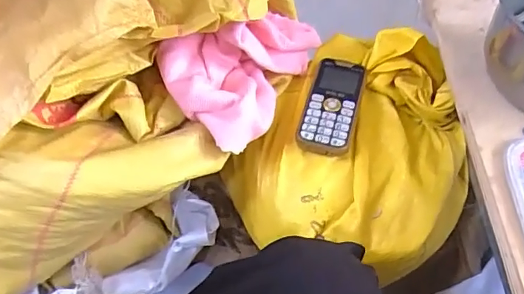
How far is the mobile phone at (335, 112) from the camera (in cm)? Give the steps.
Edges: (343, 61), (320, 153)
Actual size parallel to the image plane ≈ 10.6 cm
Size in the image = √((343 − 320)² + (153 − 61)²) = 95 px
Focal length ≈ 470 px
Depth = focal length × actual size / size in the image = 470 × 10.6 / 95 = 52.4 cm
